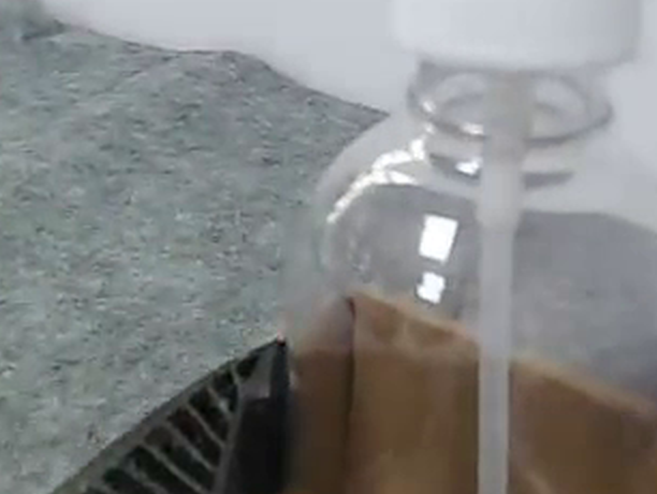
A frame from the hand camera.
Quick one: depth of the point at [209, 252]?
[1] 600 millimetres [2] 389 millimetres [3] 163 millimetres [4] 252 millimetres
4
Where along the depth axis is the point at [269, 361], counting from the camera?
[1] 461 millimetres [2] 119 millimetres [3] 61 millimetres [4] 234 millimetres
2
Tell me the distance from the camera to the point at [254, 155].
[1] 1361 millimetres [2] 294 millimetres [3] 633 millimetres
2
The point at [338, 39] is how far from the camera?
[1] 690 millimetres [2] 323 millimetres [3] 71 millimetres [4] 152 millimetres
2
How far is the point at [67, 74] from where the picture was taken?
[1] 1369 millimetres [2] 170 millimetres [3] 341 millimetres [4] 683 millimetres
3
